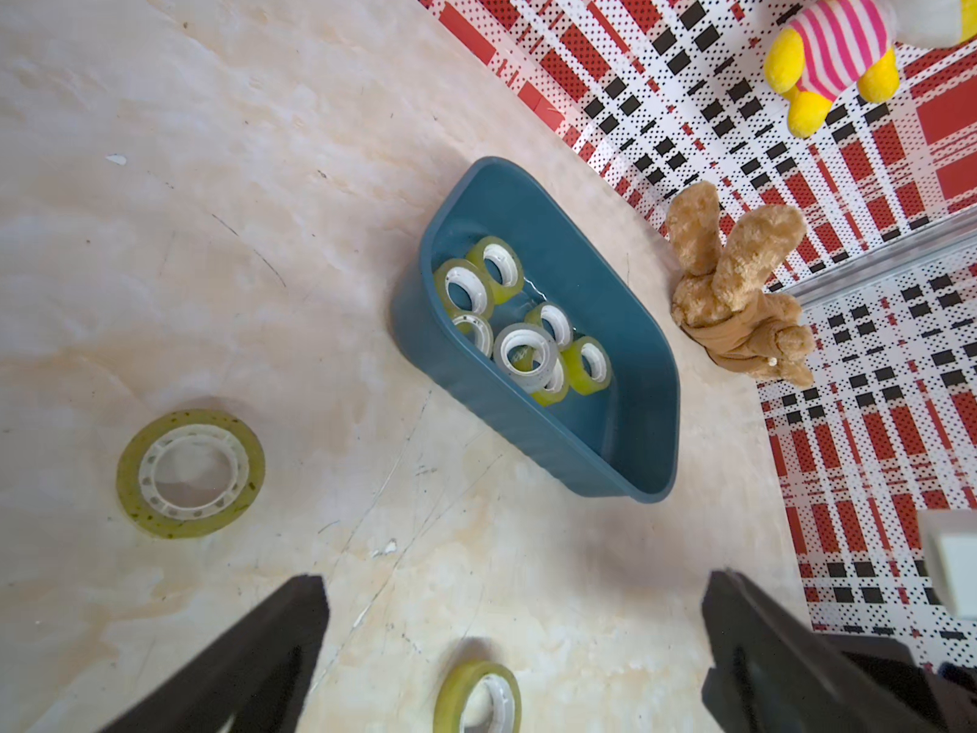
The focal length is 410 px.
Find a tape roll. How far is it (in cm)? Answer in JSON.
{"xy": [192, 429], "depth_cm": 16.9}
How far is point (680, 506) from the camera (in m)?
0.435
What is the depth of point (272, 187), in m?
0.242
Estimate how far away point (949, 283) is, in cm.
62.8
